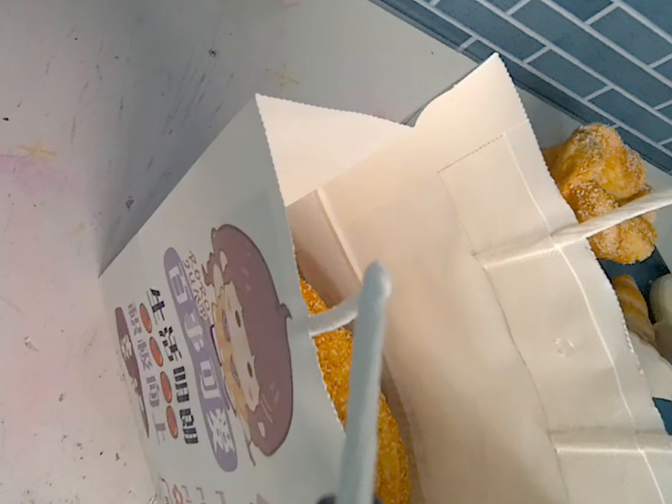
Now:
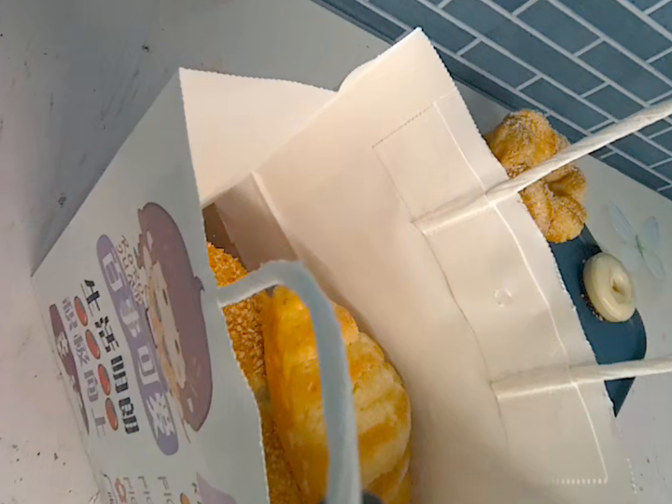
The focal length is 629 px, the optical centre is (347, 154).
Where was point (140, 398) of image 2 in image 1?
[201, 411]
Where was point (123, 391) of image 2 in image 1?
[184, 401]
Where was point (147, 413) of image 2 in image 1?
[208, 427]
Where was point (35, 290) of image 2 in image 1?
[102, 292]
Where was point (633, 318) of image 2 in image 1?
out of view
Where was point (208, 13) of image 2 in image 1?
[274, 17]
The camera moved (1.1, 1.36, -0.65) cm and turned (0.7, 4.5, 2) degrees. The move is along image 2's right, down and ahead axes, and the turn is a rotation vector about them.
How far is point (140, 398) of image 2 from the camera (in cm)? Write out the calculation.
Match in image 1: (201, 411)
Lens distortion: small, but non-square pixels can throw off triangulation
Estimated depth ≈ 25.4 cm
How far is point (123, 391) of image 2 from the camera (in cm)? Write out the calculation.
Match in image 1: (184, 401)
Lens distortion: small, but non-square pixels can throw off triangulation
Estimated depth ≈ 27.3 cm
